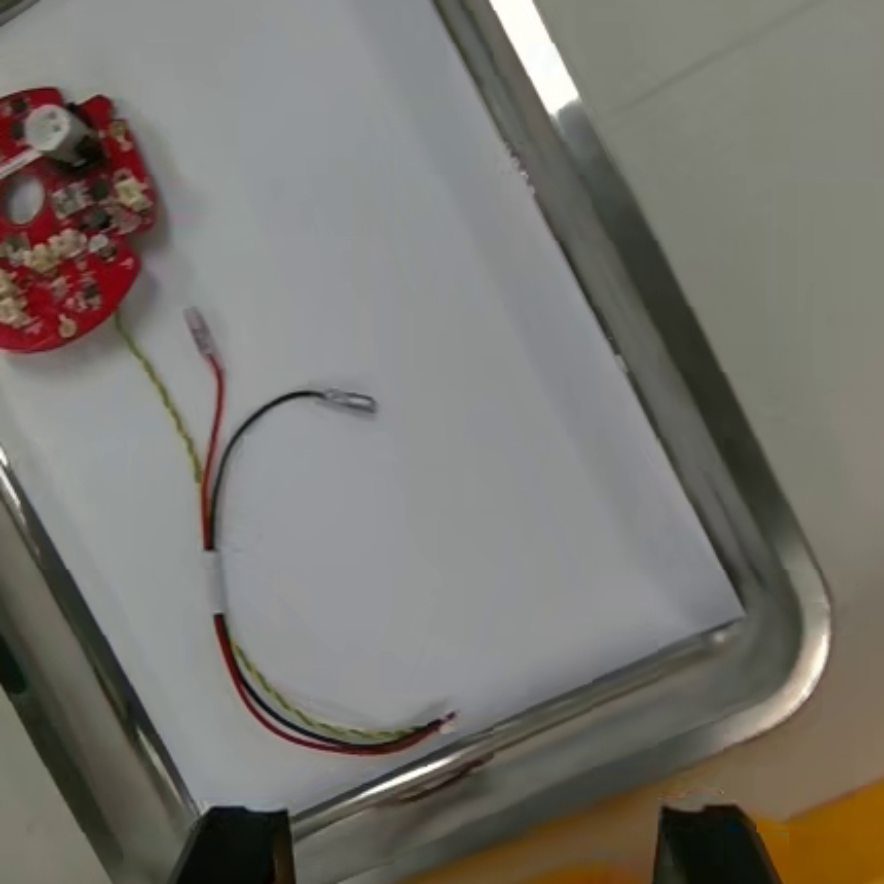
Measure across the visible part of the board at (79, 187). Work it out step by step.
Actual span ≈ 8.1 cm
Edge pixels: (79, 103), (79, 338)
Apparent span = 338 − 103 = 235 px
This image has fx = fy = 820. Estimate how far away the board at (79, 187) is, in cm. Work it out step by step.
Distance from the camera = focal length × actual span / apparent span = 820 × 8.1 / 235 = 28.3 cm
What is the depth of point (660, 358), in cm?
24.7
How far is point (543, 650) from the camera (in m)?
0.28
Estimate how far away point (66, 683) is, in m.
0.28
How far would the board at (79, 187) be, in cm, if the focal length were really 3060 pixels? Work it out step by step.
Distance from the camera = focal length × actual span / apparent span = 3060 × 8.1 / 235 = 105.5 cm
